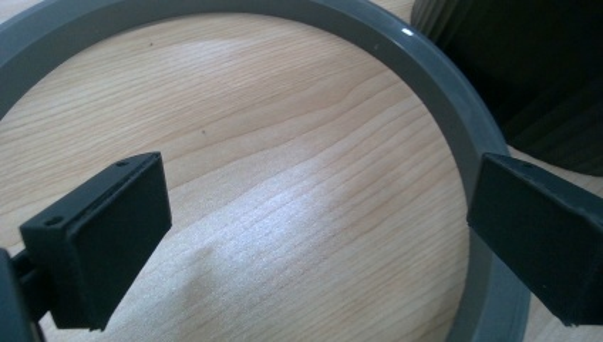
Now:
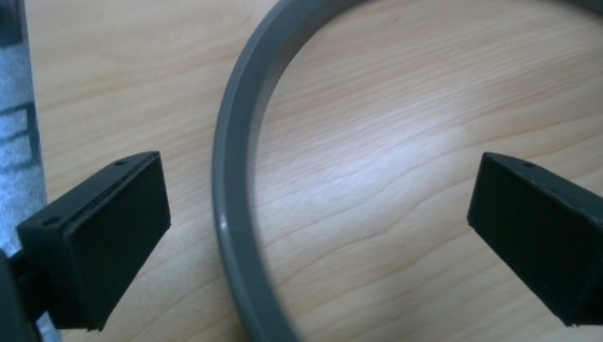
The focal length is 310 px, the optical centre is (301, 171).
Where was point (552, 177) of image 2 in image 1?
on the gripper
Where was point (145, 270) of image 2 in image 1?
out of view
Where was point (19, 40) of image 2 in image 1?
out of view
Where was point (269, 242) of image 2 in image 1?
out of view
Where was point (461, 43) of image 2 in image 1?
[211, 60]
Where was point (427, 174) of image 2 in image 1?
hidden
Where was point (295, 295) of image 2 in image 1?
out of view
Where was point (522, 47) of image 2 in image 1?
[266, 59]
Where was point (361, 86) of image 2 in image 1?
[106, 105]
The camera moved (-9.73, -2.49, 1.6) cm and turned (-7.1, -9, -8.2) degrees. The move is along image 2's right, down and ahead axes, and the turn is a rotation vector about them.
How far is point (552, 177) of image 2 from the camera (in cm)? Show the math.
Same point in image 1: it moves with the camera, so can't triangulate
Depth by eye ~ 7.4 cm
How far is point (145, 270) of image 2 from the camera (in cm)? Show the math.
Same point in image 1: out of view, so can't triangulate
Depth by eye ~ 11.9 cm
